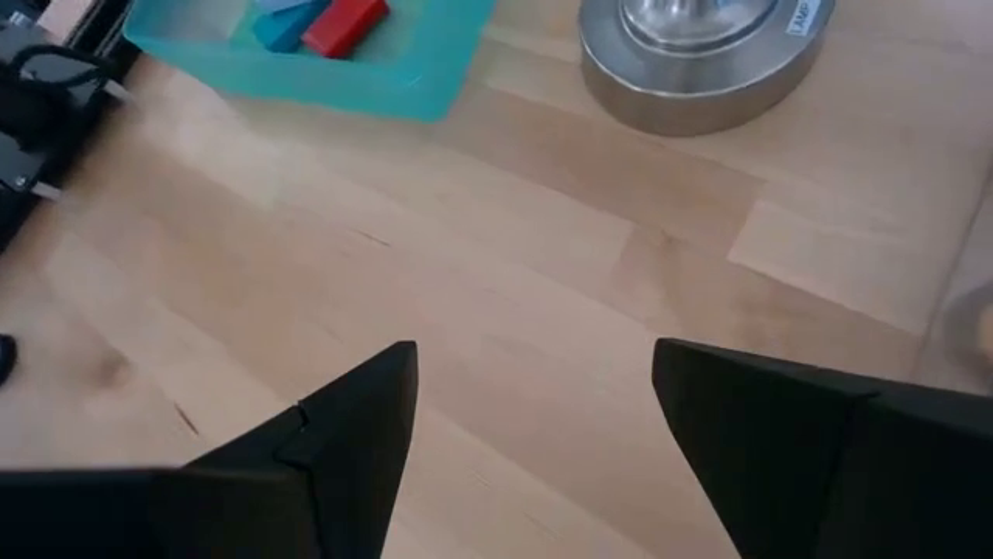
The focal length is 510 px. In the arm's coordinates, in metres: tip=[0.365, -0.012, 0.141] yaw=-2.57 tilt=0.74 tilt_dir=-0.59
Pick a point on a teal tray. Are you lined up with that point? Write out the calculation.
Teal tray: at (401, 78)
Going straight down, the gripper lands at: (624, 405)
Gap right in the image ≈ -0.104 m
Gap up in the image ≈ 0.179 m
Image right, in the arm's axes = (cos(yaw), sin(yaw)) = (cos(-2.57), sin(-2.57)) = (-0.841, -0.541)
Image up, in the arm's axes = (-sin(yaw), cos(yaw)) = (0.541, -0.841)
Move = gap right · image right + gap up · image up = -0.104 · (-0.841, -0.541) + 0.179 · (0.541, -0.841) = (0.184, -0.094) m
Target = tip + move = (0.365, -0.012) + (0.184, -0.094) = (0.549, -0.106) m
Distance to move = √(0.184² + (-0.094)²) = 0.207 m
Lined up (within 0.02 m)? 0.207 ≥ 0.02, so no
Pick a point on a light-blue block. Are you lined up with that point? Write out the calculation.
Light-blue block: at (281, 28)
Going straight down, the gripper lands at: (624, 405)
Gap right in the image ≈ -0.232 m
Gap up in the image ≈ 0.282 m
Image right, in the arm's axes = (cos(yaw), sin(yaw)) = (cos(-2.57), sin(-2.57)) = (-0.841, -0.541)
Image up, in the arm's axes = (-sin(yaw), cos(yaw)) = (0.541, -0.841)
Move = gap right · image right + gap up · image up = -0.232 · (-0.841, -0.541) + 0.282 · (0.541, -0.841) = (0.348, -0.112) m
Target = tip + move = (0.365, -0.012) + (0.348, -0.112) = (0.713, -0.124) m
Distance to move = √(0.348² + (-0.112)²) = 0.366 m
Lined up (within 0.02 m)? 0.366 ≥ 0.02, so no
